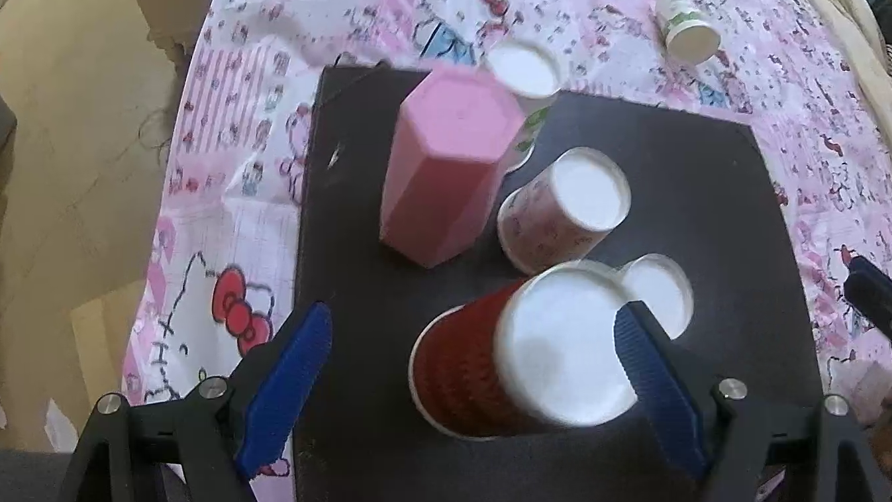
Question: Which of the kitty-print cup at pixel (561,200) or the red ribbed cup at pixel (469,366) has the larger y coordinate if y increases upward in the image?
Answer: The kitty-print cup.

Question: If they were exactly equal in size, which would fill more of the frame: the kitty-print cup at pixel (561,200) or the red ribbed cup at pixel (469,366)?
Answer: The red ribbed cup.

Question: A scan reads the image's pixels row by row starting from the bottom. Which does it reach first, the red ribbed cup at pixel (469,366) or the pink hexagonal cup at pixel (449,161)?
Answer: The red ribbed cup.

